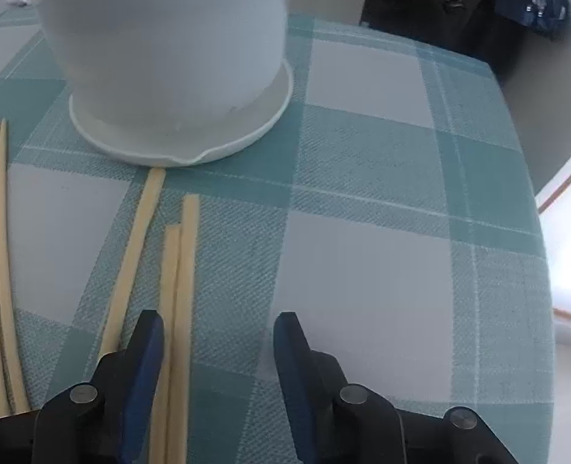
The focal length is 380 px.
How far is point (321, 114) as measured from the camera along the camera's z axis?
0.194 metres

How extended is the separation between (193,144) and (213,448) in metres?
0.118

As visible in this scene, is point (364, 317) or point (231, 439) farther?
point (364, 317)

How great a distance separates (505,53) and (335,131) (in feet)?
1.044

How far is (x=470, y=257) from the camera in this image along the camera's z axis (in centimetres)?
15.8

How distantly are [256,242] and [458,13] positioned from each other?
1.090 ft

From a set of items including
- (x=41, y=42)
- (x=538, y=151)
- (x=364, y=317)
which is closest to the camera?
(x=364, y=317)

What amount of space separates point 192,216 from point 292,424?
0.317 feet

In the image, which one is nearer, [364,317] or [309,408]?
[309,408]

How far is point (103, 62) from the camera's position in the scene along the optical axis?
0.111 metres

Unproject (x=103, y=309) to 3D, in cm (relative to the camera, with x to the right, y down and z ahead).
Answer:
(-6.8, 3.0, 12.9)

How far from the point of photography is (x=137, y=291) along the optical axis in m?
0.134

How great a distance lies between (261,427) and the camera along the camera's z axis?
11.6 centimetres

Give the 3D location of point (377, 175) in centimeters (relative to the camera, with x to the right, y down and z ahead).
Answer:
(4.5, -2.7, 17.7)

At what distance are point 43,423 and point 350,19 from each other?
1.248 metres

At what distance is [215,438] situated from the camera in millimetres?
112

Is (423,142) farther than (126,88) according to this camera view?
Yes

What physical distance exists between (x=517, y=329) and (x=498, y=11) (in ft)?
0.986

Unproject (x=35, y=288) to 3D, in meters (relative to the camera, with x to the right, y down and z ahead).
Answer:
(-0.102, 0.024, 0.128)

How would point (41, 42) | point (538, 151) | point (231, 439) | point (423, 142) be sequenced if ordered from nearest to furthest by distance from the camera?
point (231, 439), point (423, 142), point (41, 42), point (538, 151)

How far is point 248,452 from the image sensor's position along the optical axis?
111mm

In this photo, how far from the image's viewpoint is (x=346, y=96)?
8.08 inches

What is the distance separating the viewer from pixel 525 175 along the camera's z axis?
0.627 feet
